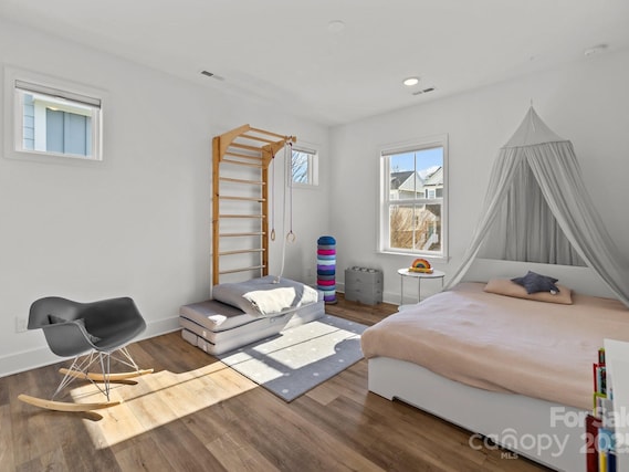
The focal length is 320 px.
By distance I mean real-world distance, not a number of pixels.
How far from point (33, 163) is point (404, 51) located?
323 cm

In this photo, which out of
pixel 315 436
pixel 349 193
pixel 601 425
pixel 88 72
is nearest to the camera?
pixel 601 425

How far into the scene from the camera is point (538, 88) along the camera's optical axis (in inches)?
131

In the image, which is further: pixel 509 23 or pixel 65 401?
pixel 509 23

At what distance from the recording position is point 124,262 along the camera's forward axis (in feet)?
9.99

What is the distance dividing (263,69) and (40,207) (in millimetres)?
2320

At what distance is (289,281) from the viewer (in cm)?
381

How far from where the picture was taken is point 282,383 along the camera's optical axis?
2374 millimetres

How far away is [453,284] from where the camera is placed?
3309 millimetres

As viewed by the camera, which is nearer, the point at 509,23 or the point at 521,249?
the point at 509,23

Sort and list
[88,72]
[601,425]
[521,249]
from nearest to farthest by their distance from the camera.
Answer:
[601,425], [88,72], [521,249]

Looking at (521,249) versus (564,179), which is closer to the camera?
(564,179)

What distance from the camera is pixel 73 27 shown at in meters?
2.52

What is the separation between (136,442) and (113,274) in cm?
171

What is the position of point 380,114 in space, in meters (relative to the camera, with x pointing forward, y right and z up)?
(4.62, 0.94, 1.73)

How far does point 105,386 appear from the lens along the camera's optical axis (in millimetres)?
2282

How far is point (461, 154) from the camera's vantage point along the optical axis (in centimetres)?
388

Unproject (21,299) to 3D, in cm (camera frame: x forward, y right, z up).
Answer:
(251, -231, -50)

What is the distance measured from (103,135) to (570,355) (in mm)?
3809

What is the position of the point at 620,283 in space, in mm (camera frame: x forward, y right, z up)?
(2591, 2429, -378)

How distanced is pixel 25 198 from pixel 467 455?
348 cm

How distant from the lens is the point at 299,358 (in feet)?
9.11

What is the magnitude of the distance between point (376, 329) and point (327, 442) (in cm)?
76
